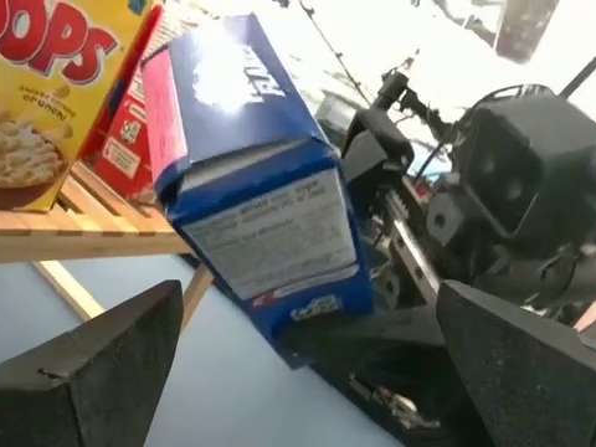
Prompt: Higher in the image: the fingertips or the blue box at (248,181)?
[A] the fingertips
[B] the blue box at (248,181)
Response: [B]

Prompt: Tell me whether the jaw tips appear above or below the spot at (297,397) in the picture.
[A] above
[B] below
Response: [A]

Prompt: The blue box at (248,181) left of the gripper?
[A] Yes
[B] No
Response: [A]

